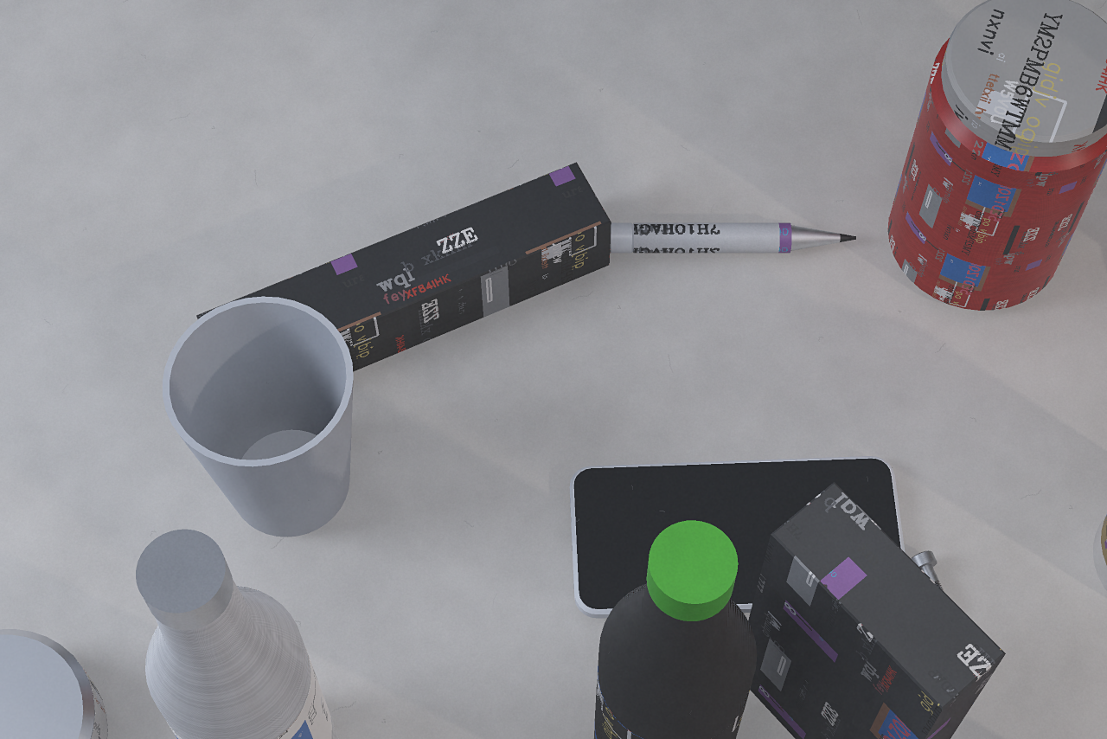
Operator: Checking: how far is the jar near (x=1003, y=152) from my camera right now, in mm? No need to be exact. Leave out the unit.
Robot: 820
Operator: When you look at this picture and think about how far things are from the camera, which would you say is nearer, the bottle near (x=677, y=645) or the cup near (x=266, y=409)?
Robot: bottle
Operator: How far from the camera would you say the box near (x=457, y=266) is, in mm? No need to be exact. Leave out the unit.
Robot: 901
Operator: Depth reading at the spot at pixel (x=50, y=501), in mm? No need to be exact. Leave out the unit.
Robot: 892
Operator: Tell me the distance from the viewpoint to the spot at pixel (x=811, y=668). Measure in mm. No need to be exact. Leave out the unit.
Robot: 760
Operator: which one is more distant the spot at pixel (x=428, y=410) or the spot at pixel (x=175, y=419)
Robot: spot at pixel (x=428, y=410)
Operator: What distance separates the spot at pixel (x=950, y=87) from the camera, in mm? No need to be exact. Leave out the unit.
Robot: 822
